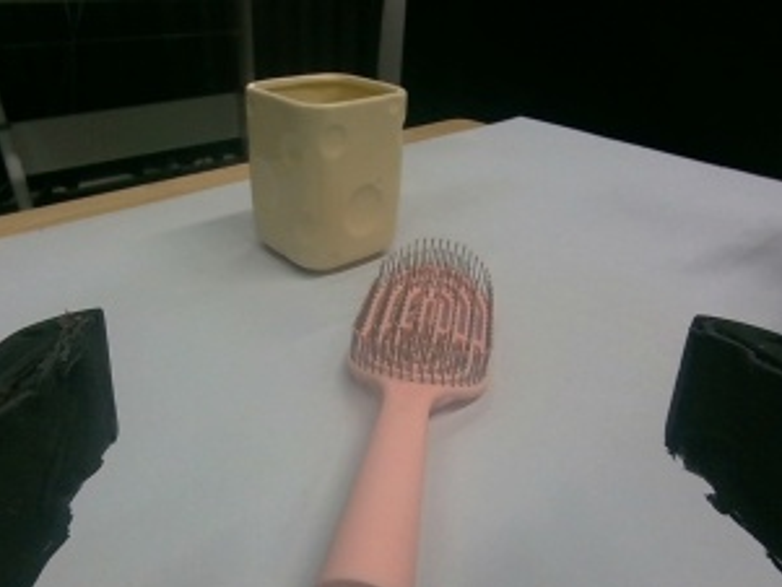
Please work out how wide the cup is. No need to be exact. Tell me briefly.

The physical width of the cup comes out to 97 millimeters.

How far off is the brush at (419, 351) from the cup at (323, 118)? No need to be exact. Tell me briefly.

The cup at (323, 118) and the brush at (419, 351) sit about 142 millimeters from each other.

